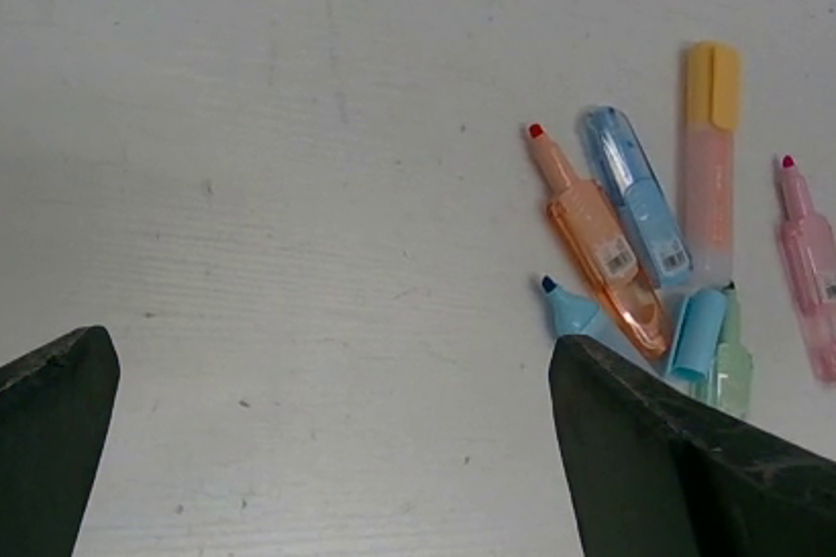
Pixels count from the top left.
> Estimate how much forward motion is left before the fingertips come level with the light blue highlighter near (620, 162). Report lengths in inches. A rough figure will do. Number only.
7
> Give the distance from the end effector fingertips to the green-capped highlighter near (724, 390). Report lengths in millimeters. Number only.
278
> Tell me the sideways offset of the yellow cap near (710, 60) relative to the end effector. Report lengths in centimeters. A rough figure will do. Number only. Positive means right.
17
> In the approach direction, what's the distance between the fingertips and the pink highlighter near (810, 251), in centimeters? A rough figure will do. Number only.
17
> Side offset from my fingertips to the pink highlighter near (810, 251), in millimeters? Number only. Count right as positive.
225
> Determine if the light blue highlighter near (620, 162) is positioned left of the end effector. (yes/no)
no
